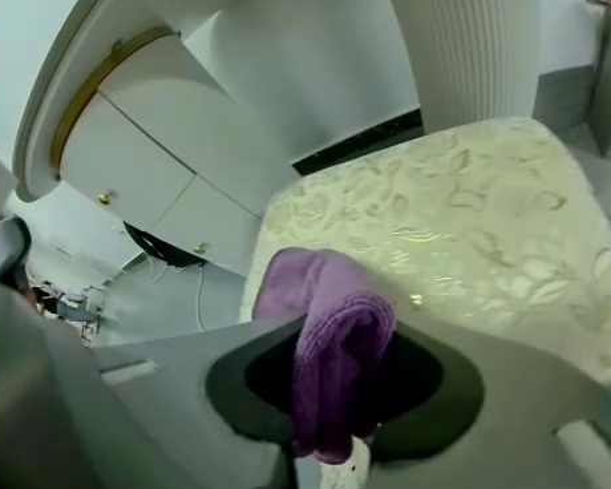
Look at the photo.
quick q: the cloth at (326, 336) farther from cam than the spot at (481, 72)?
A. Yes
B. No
B

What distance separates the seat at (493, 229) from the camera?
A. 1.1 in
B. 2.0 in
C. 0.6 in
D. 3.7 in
D

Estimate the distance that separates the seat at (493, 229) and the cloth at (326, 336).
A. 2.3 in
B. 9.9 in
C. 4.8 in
C

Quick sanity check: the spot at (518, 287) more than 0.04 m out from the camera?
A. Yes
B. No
A

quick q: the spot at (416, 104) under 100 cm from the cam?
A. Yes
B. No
A

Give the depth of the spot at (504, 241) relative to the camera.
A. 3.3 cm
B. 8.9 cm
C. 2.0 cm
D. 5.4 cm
B

